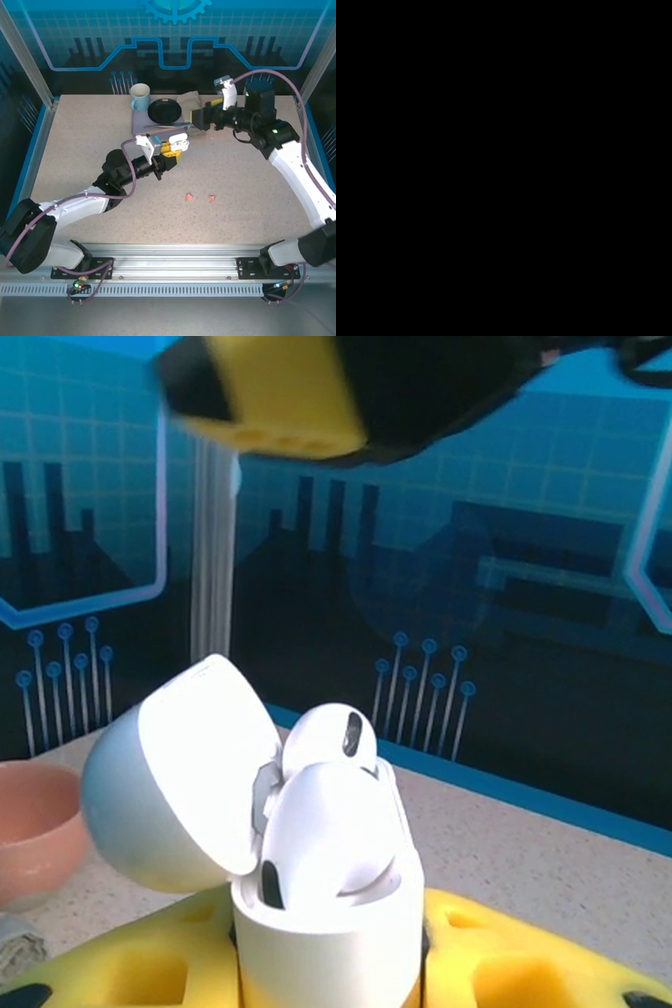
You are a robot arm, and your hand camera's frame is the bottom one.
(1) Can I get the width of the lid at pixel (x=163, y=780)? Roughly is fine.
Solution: 0.02 meters
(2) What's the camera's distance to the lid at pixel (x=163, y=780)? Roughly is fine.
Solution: 0.06 meters
